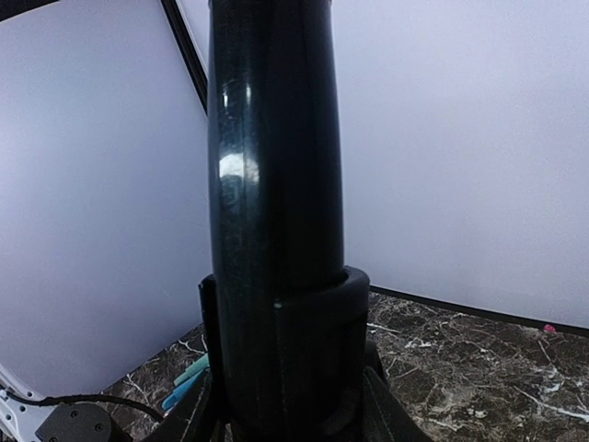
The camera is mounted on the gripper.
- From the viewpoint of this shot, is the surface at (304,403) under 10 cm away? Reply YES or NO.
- YES
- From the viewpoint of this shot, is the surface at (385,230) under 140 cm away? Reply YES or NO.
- YES
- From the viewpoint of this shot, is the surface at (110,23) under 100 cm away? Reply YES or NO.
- YES
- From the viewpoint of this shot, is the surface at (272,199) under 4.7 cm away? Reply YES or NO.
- NO
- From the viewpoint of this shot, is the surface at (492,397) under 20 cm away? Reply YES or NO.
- NO
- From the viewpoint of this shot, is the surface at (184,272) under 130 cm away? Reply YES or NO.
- YES
